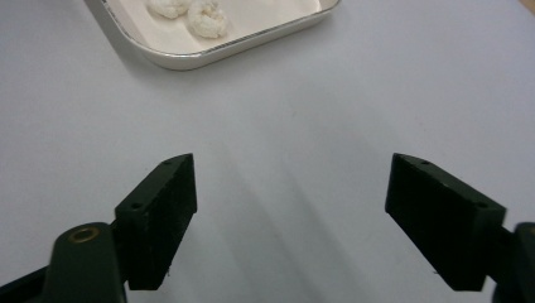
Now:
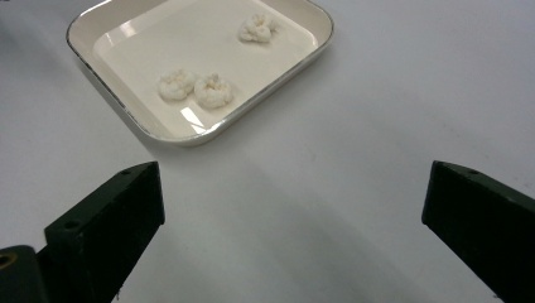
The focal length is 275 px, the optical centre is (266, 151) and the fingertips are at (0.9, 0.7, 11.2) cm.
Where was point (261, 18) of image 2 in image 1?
out of view
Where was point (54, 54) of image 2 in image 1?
out of view
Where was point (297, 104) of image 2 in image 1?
[288, 59]
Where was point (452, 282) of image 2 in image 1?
[392, 250]
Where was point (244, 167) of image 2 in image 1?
[223, 105]
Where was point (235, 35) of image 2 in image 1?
out of view
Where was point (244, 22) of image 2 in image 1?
out of view
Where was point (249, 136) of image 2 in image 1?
[234, 77]
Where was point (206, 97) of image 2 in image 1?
[199, 23]
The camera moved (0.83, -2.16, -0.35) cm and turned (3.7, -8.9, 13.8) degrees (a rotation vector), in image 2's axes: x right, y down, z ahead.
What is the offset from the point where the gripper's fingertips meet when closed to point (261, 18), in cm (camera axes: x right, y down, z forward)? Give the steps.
Match in image 1: out of view, so can't triangulate
Depth ~ 20.4 cm
Right of the camera = (x - centre x) * depth / focal length = (261 - 266) * 20.4 / 275 = -0.4 cm
Down from the camera = (y - centre y) * depth / focal length = (18 - 151) * 20.4 / 275 = -9.9 cm
From the fingertips = (right, down, depth) - fingertips = (-0.4, -9.9, 20.4) - (0.9, 0.7, 11.2) = (-1.3, -10.6, 9.2) cm
If I closed now, would that point be between the fingertips? no
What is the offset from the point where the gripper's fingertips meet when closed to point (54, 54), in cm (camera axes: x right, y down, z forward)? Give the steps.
Match in image 1: out of view, so can't triangulate
Depth ~ 20.7 cm
Right of the camera = (x - centre x) * depth / focal length = (54 - 266) * 20.7 / 275 = -16.0 cm
Down from the camera = (y - centre y) * depth / focal length = (54 - 151) * 20.7 / 275 = -7.3 cm
From the fingertips = (right, down, depth) - fingertips = (-16.0, -7.3, 20.7) - (0.9, 0.7, 11.2) = (-16.9, -8.0, 9.5) cm
If I closed now, would that point be between the fingertips? no
